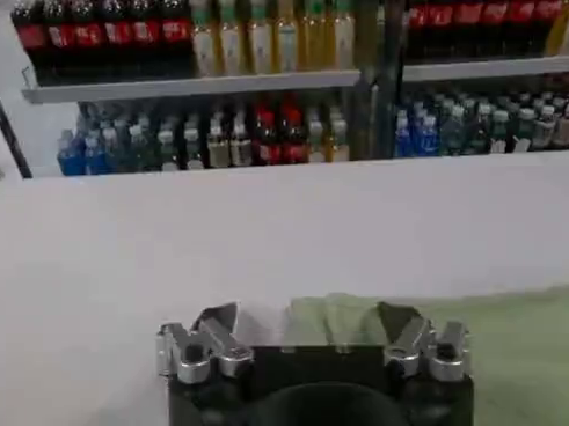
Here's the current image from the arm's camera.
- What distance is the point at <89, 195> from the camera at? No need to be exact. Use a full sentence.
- Looking through the camera, the point at <89, 195> is about 36 cm away.
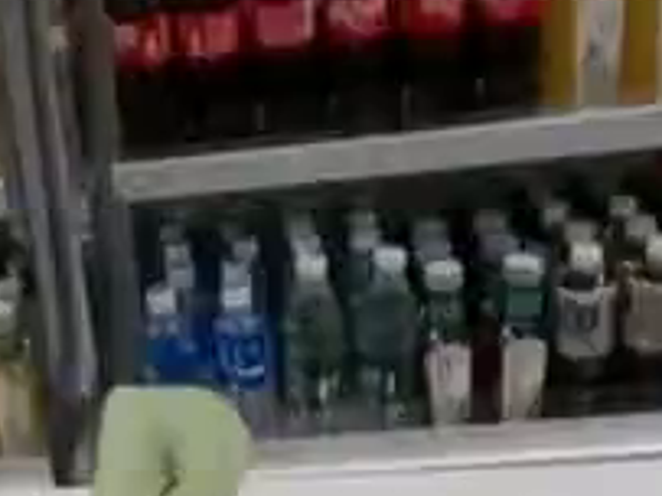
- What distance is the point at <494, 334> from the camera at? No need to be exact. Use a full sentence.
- Looking through the camera, the point at <494, 334> is about 122 cm away.
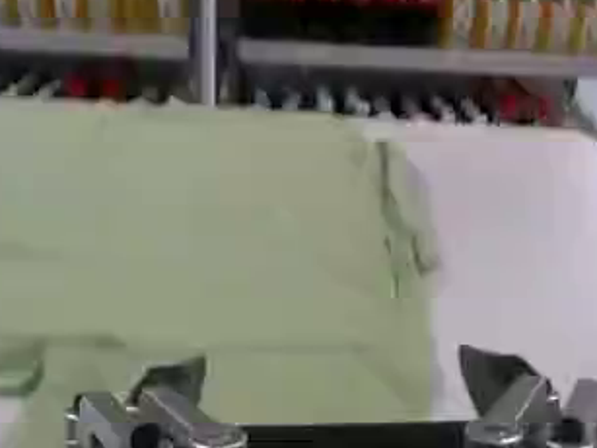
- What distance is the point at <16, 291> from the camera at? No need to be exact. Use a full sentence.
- Looking through the camera, the point at <16, 291> is about 37 cm away.
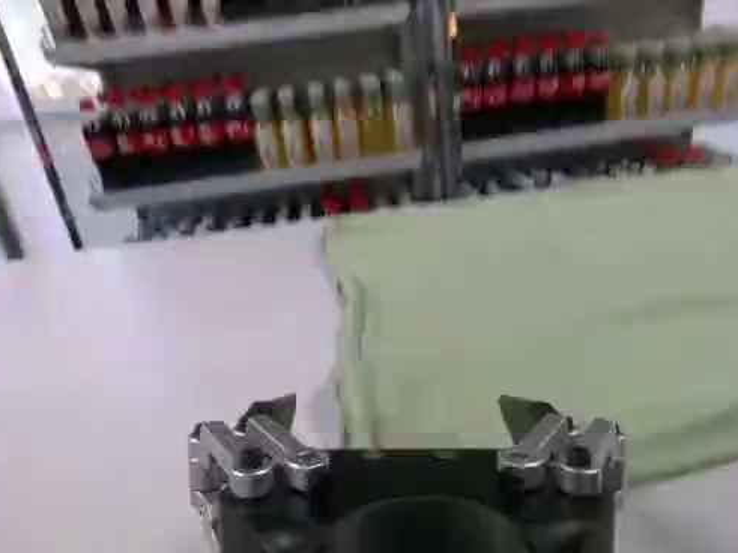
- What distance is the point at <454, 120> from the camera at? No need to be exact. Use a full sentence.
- Looking through the camera, the point at <454, 120> is about 123 cm away.
